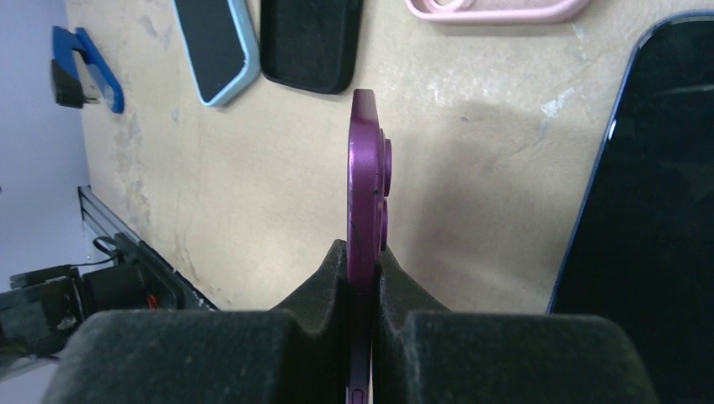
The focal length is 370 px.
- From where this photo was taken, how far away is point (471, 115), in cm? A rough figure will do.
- approx. 16 cm
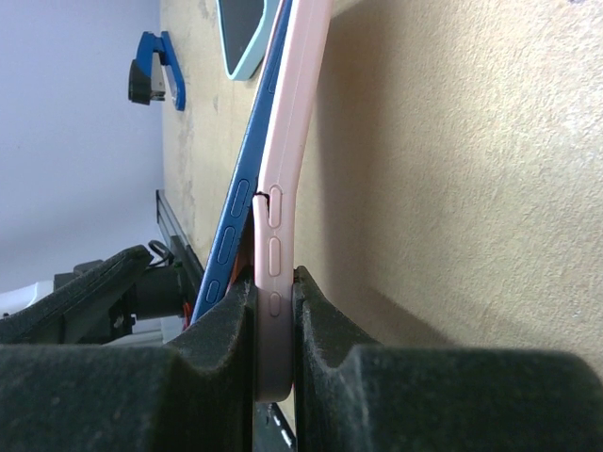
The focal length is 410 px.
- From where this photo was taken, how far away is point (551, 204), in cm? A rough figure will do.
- approx. 10 cm
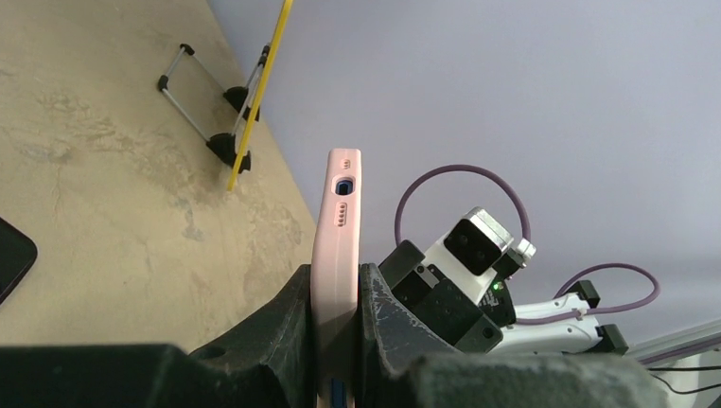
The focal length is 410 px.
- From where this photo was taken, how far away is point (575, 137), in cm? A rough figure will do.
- approx. 72 cm
